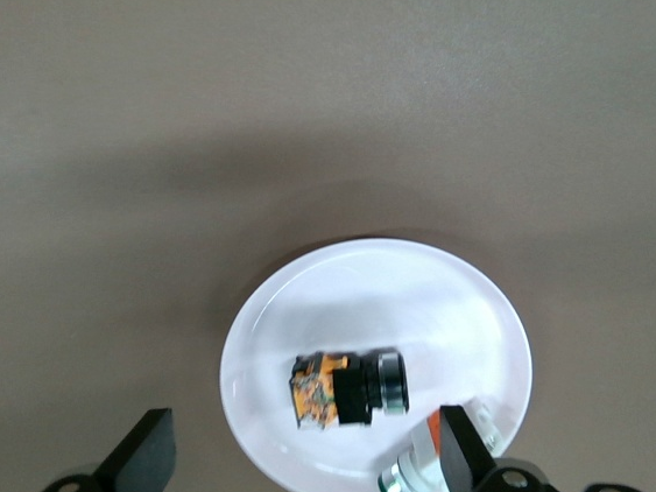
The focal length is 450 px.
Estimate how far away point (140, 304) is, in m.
0.275
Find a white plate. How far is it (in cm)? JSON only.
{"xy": [354, 295], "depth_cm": 26.8}
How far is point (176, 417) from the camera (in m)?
0.297
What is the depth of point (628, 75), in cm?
23.6
